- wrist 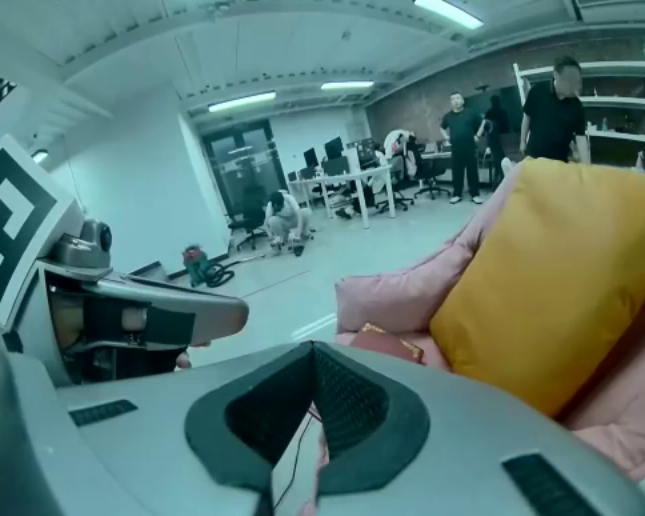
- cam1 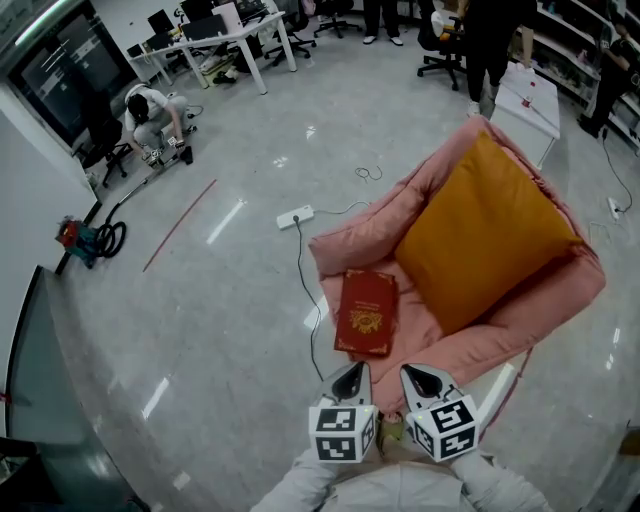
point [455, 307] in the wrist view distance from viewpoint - 1.3 ft
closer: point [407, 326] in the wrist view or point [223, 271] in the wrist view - point [407, 326] in the wrist view
